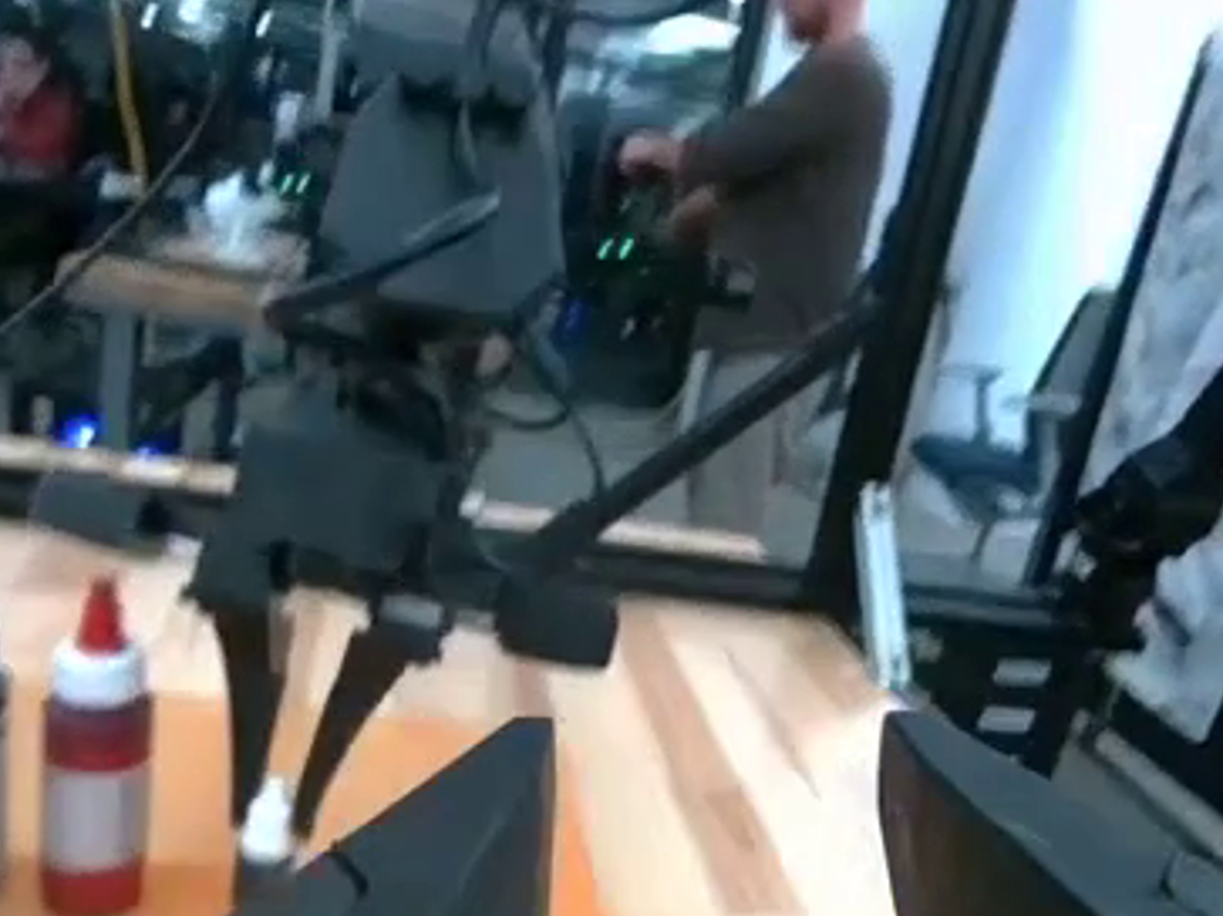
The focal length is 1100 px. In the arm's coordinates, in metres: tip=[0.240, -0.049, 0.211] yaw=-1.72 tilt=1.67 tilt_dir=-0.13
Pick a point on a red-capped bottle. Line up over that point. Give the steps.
Red-capped bottle: at (99, 708)
Where the gripper would land: below the image
Error right in the image: about -0.161 m
Error up in the image: about 0.225 m
Image right, in the arm's axes = (cos(yaw), sin(yaw)) = (cos(-1.72), sin(-1.72)) = (-0.149, -0.989)
Image up, in the arm's axes = (-sin(yaw), cos(yaw)) = (0.989, -0.149)
Move = error right * image right + error up * image up = -0.161 * (-0.149, -0.989) + 0.225 * (0.989, -0.149) = (0.247, 0.126) m
Target = tip + move = (0.240, -0.049) + (0.247, 0.126) = (0.487, 0.077) m
Distance to move = sqrt(0.247^2 + 0.126^2) = 0.277 m
Lined up before the move (within 0.02 m)? 0.277 >= 0.02, so no
